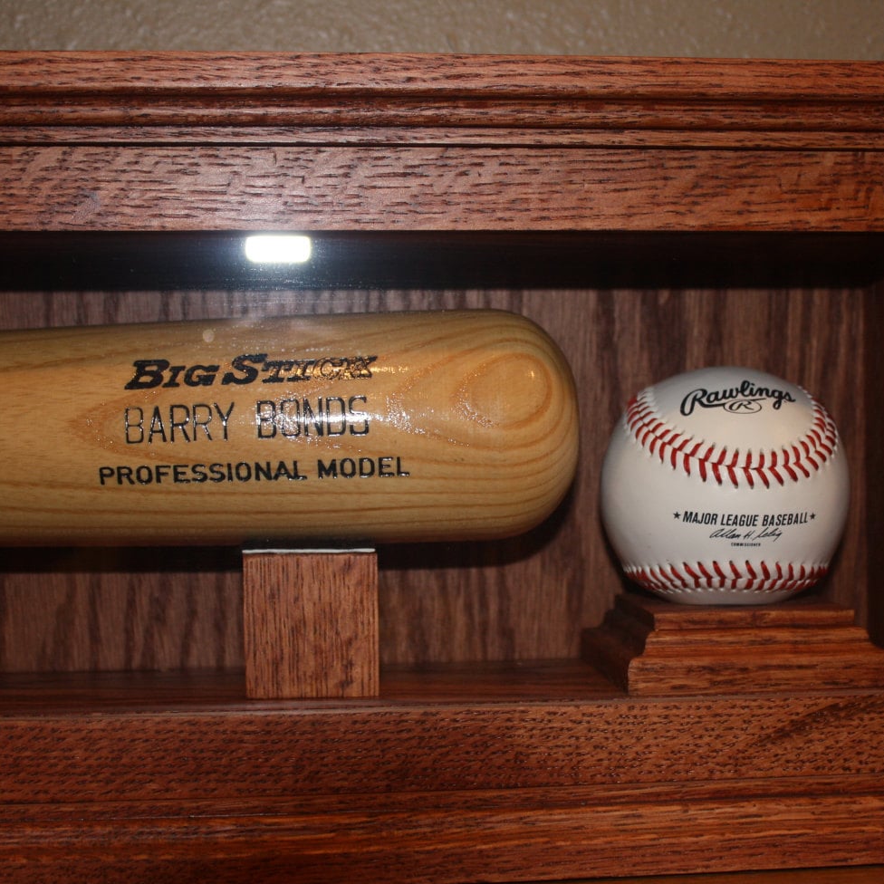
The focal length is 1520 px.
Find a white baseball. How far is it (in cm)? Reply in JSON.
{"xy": [724, 487], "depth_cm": 45.8}
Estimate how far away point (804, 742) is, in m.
0.436
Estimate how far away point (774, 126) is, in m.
0.425
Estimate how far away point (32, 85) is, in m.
0.405
